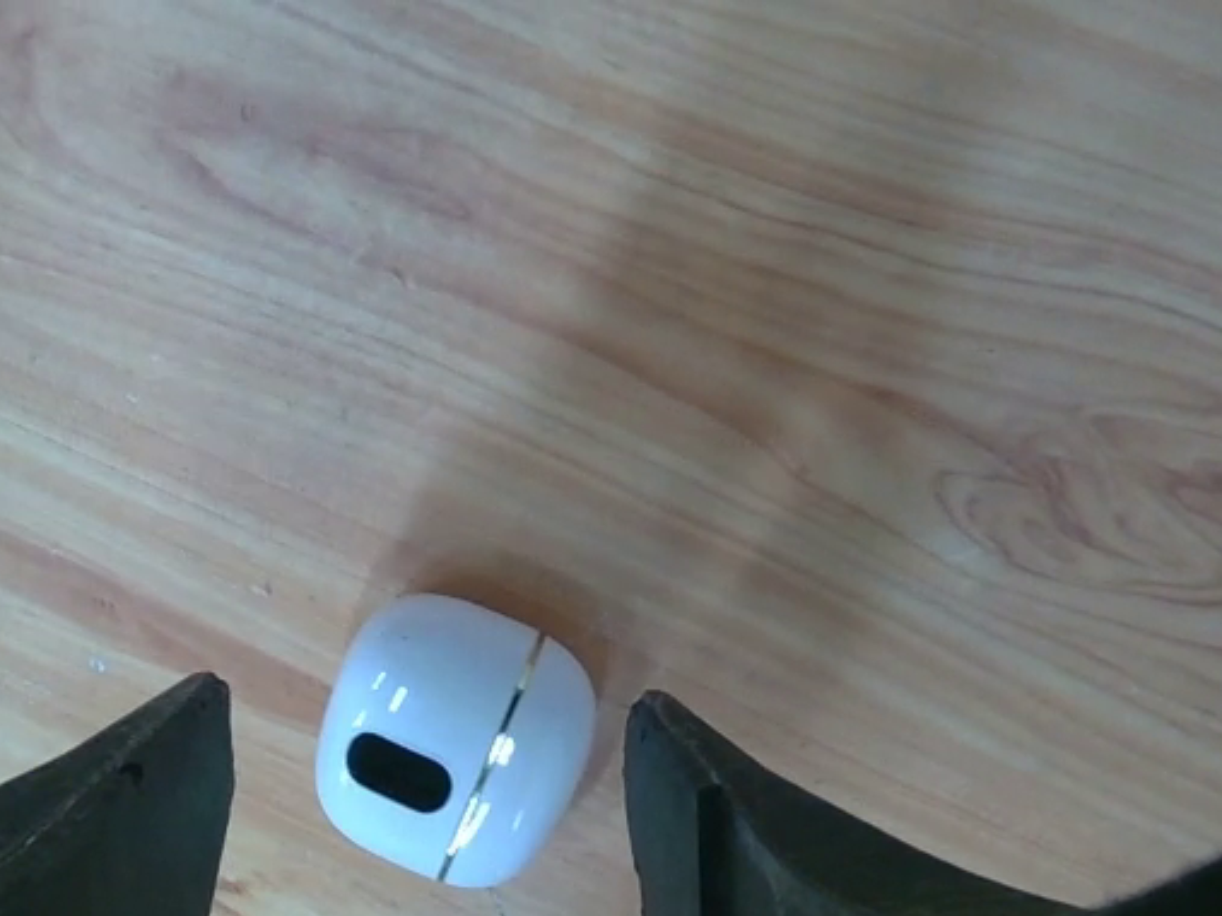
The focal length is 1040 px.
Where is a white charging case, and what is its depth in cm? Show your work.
Position in the image: (451, 753)
Edge pixels: (333, 693), (575, 790)
Apparent size = √((575 - 333)² + (790 - 693)²) = 261 px
Real size ≈ 4.3 cm
Distance from the camera = focal length × real size / apparent size = 1040 × 4.3 / 261 = 17.1 cm
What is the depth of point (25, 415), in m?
0.188
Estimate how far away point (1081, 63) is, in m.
0.125
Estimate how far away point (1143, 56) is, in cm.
12.3
